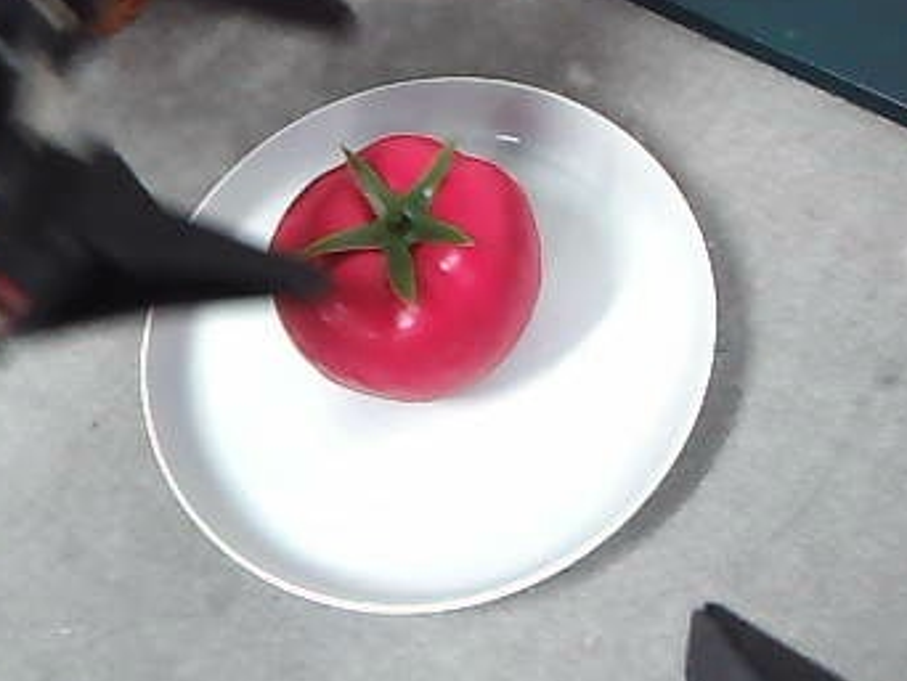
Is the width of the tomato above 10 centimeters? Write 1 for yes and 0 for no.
0

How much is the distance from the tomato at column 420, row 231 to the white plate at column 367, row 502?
It's about 9.2 centimeters.

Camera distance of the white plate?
Looks like 37.7 centimeters.

